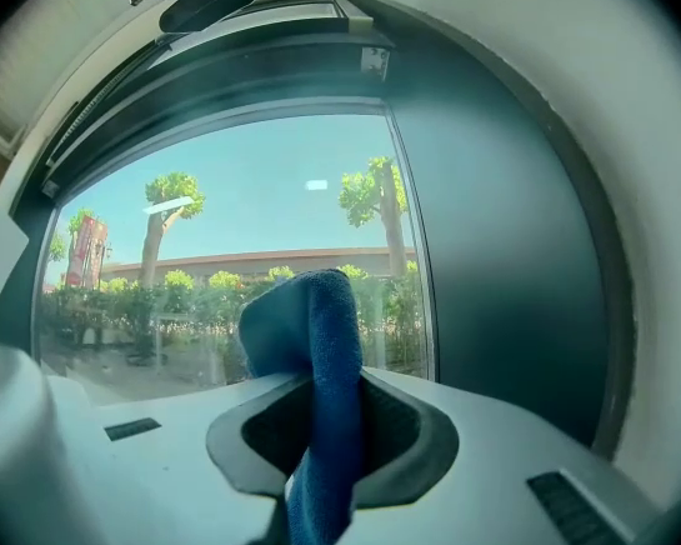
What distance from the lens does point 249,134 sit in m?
0.24

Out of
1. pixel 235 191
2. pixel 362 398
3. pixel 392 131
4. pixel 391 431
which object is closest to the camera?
pixel 391 431

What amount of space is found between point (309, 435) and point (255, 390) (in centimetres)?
4.6

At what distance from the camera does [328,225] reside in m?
0.25

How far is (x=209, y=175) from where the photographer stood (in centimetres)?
24.0

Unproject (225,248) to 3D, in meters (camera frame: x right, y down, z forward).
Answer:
(-0.159, -0.035, 0.237)

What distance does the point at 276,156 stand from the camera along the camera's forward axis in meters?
0.25

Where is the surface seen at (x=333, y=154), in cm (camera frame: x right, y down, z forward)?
(-1.1, -17.3, 25.1)

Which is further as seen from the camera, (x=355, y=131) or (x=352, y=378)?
(x=355, y=131)

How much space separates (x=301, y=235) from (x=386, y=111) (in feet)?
0.69

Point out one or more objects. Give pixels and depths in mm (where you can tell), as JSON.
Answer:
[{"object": "cloth", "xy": [313, 338], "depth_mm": 97}, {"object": "dark vertical frame post", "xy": [499, 249]}, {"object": "glass", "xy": [238, 236]}]

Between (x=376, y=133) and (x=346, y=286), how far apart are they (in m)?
0.26

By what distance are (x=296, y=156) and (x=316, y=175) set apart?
44 mm

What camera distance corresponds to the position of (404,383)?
8.1cm

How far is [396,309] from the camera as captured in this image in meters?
0.23

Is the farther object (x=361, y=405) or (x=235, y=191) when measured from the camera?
(x=235, y=191)

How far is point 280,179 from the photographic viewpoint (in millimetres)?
248

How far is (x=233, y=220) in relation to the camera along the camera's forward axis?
241 millimetres
